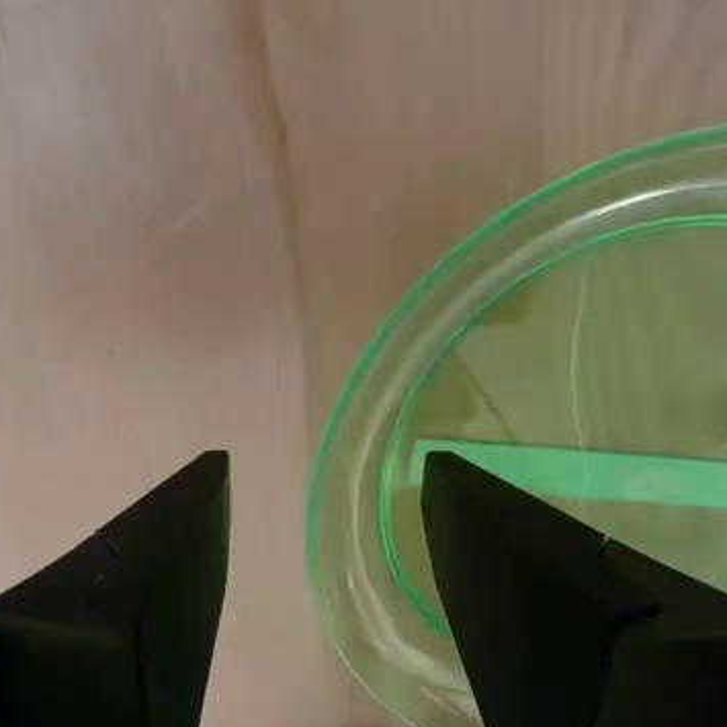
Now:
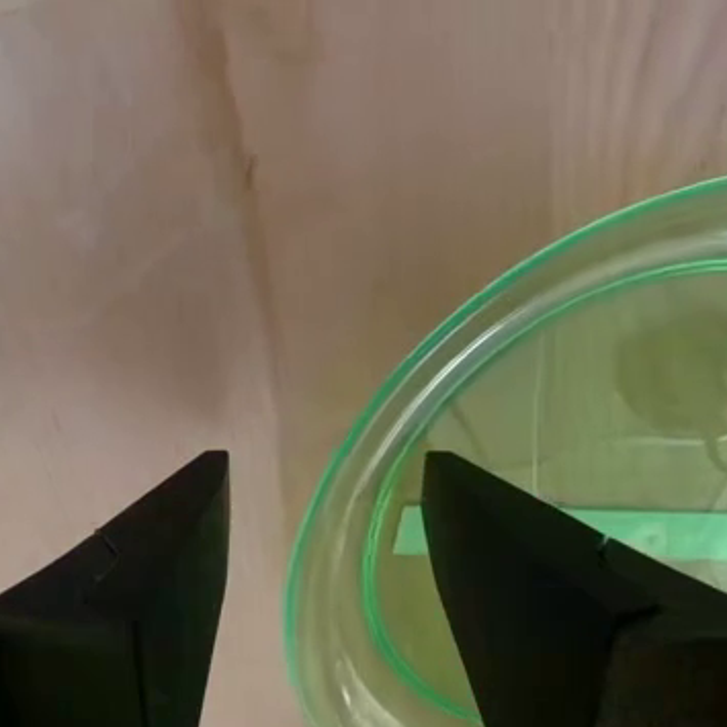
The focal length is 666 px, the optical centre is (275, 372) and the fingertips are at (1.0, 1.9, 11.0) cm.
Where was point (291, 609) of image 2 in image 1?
[312, 538]
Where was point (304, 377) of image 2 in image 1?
[324, 314]
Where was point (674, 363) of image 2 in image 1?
[666, 314]
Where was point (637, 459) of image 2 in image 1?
[635, 406]
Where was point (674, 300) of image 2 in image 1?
[659, 253]
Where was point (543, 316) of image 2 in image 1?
[531, 270]
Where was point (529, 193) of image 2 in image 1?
[521, 151]
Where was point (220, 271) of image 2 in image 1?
[256, 216]
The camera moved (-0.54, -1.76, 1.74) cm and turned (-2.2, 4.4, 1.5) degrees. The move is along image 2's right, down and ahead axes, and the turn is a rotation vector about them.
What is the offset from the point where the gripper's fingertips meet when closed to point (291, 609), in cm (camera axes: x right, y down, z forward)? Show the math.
Same point in image 1: (312, 538)
Lens distortion: small
With the camera's turn undone = (312, 538) rotated by (2.2, -4.4, -1.5) degrees = (265, 510)
Parallax in y = 510 - 609 = -99 px
Pixels from centre = 510 - 372 = 138 px
Depth = (focal length × move down - pixels from centre × move ahead) / parallax = (666 × (-1.76) - 138 × 1.74) / (-99) = (-1172.16 - 240.12) / (-99) = -1412.28 / (-99) = 14.3 cm
Right of the camera = (x - centre x) × depth / focal length = (291 - 275) × 14.3 / 666 = 0.3 cm
Down from the camera = (y - centre y) × depth / focal length = (609 - 372) × 14.3 / 666 = 5.1 cm
Offset = (right, down, depth) - fingertips = (0.3, 5.1, 14.3) - (1.0, 1.9, 11.0) = (-0.7, 3.2, 3.3) cm
If I closed now, would that point be between the fingertips? no
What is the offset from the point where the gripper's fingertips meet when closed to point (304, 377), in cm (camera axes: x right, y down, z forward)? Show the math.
Same point in image 1: (324, 314)
Lens distortion: small
With the camera's turn undone = (324, 314) rotated by (2.2, -4.4, -1.5) degrees = (271, 288)
Parallax in y = 288 - 377 = -89 px
Pixels from centre = 288 - 372 = -84 px
Depth = (focal length × move down - pixels from centre × move ahead) / parallax = (666 × (-1.76) - (-84) × 1.74) / (-89) = (-1172.16 - (-146.16)) / (-89) = -1026 / (-89) = 11.5 cm
Right of the camera = (x - centre x) × depth / focal length = (304 - 275) × 11.5 / 666 = 0.5 cm
Down from the camera = (y - centre y) × depth / focal length = (377 - 372) × 11.5 / 666 = 0.1 cm
Offset = (right, down, depth) - fingertips = (0.5, 0.1, 11.5) - (1.0, 1.9, 11.0) = (-0.5, -1.8, 0.5) cm
If I closed now, would that point be between the fingertips? maybe
